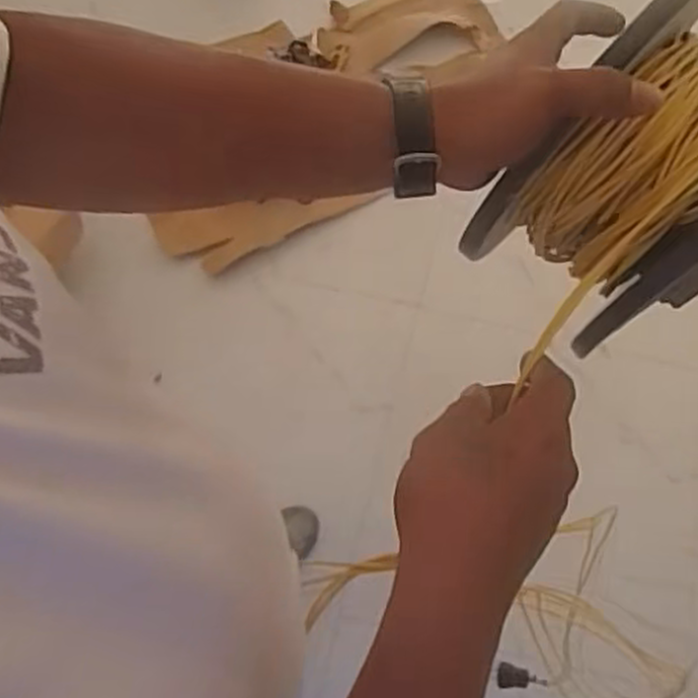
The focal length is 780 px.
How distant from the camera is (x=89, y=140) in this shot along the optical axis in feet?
1.409

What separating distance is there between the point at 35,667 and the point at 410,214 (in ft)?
4.929

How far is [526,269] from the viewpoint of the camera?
156.6 centimetres

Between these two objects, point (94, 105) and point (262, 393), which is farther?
point (262, 393)

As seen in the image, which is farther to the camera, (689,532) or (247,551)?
(689,532)

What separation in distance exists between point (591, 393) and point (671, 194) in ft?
4.100

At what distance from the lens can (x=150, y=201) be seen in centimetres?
45.0

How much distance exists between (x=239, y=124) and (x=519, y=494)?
0.244 metres

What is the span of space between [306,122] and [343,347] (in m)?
1.194

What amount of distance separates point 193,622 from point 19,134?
26.0 centimetres

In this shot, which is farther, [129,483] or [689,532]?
[689,532]

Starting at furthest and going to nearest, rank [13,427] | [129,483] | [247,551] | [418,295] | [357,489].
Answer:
[418,295] > [357,489] > [247,551] > [129,483] > [13,427]

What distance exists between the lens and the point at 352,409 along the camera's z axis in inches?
61.12

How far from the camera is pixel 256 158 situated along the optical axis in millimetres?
439

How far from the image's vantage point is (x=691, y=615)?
4.830 ft

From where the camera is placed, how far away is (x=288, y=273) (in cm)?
167.6

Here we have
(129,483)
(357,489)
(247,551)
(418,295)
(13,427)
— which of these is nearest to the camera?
(13,427)

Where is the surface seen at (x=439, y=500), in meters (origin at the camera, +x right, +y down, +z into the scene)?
(0.042, 0.067, 0.352)

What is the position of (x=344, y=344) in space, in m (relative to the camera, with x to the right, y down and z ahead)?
(-0.001, -0.013, 1.612)

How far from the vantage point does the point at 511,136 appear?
40.8 centimetres

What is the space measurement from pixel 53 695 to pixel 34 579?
35 millimetres

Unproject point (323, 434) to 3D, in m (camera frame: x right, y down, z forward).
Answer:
(-0.040, 0.162, 1.537)

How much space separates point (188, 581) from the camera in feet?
1.108
